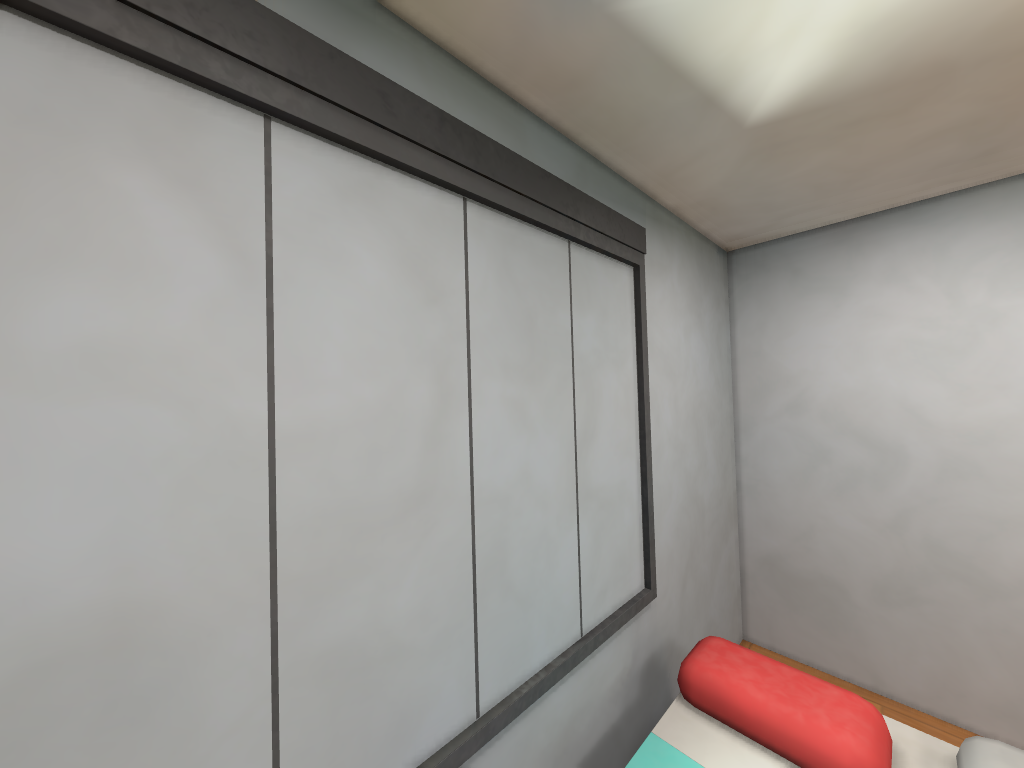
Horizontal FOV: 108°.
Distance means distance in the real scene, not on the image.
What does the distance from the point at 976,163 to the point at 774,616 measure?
8.629 ft

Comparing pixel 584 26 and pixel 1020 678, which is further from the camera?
pixel 1020 678

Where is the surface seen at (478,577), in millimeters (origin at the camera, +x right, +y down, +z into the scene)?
(-93, 540, 1043)

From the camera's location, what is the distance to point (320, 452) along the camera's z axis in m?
0.78

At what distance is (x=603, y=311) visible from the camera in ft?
5.01

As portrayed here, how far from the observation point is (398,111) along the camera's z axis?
0.88 meters

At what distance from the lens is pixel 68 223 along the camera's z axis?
55.2 centimetres

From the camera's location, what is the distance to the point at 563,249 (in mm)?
1359

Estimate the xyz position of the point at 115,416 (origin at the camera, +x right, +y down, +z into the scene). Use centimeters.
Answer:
(-61.2, 5.0, 57.7)

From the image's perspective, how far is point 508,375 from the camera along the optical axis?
115.0cm

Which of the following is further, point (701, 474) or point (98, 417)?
point (701, 474)

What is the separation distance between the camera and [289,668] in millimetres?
724

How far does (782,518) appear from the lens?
2.40m

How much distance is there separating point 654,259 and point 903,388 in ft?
5.07

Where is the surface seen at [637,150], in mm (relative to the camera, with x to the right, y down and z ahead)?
(499, -929, 1487)

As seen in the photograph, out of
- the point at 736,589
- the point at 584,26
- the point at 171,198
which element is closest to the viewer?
the point at 171,198

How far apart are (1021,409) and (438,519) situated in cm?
268.0

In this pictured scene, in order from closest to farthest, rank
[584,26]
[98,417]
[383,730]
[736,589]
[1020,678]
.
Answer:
[98,417], [383,730], [584,26], [1020,678], [736,589]

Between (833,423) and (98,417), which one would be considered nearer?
(98,417)

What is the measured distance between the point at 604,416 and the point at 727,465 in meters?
1.50

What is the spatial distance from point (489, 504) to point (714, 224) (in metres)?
2.10

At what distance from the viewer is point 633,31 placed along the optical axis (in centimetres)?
99.2

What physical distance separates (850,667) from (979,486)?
4.062 ft
